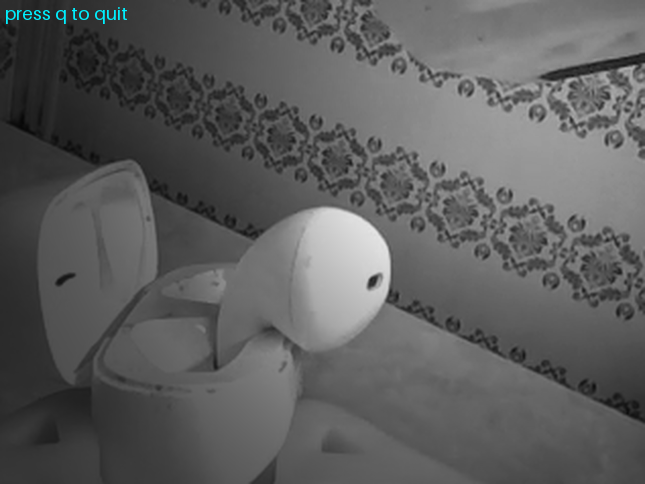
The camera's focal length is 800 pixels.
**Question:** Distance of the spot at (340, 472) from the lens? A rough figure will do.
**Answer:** It's roughly 76 mm from the lens.

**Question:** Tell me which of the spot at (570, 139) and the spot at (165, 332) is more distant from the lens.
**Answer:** The spot at (570, 139) is the farther one.

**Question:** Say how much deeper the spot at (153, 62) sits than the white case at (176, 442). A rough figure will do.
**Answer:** Estimated 723 mm.

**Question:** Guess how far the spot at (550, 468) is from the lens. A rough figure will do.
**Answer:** Its depth is about 577 mm.

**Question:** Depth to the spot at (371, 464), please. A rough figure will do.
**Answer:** About 78 mm.

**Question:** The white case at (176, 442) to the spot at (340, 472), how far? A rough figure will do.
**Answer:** Best guess: 15 mm.

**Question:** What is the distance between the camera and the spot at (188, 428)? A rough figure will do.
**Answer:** The spot at (188, 428) sits about 75 mm away.

